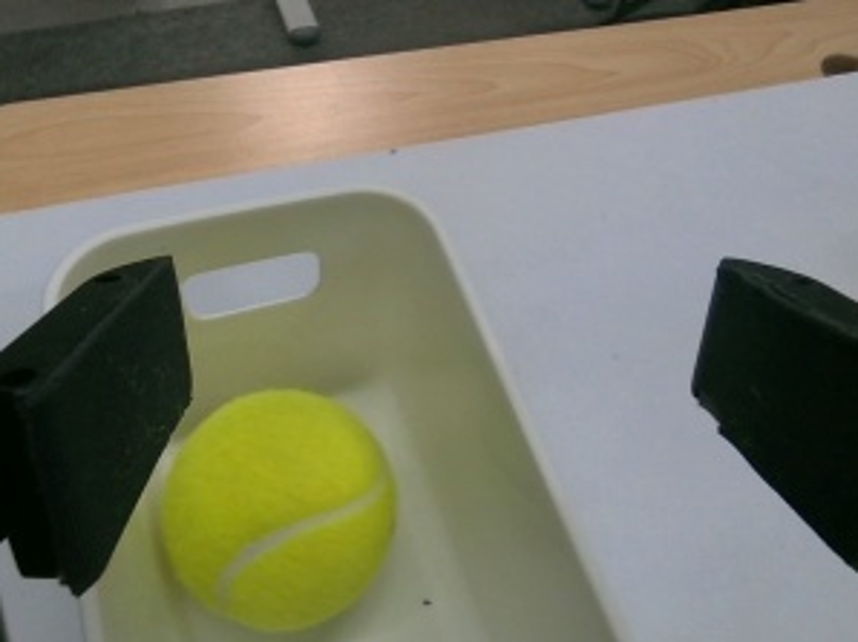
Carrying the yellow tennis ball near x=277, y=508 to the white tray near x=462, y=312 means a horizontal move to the right in the frame.
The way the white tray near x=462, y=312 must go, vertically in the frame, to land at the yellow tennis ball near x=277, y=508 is down.
